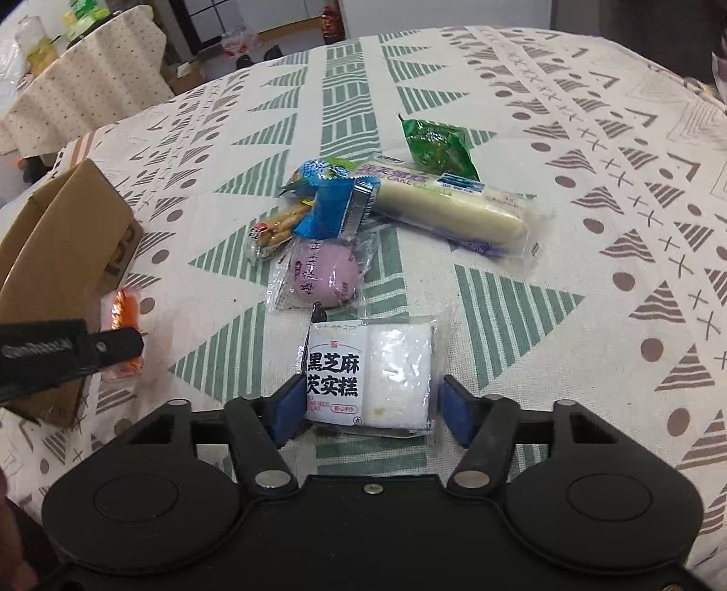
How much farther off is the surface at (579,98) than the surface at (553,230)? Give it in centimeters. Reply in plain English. That's about 7.8 centimetres.
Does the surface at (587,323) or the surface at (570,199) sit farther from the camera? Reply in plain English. The surface at (570,199) is more distant.
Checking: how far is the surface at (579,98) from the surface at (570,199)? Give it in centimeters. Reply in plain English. roughly 18.2 centimetres
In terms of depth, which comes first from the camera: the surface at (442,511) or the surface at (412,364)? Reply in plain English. That's the surface at (442,511).
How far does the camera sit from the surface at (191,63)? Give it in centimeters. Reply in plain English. 152.8 centimetres, roughly.
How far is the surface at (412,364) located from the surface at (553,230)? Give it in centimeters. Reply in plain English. The distance is about 14.2 centimetres.
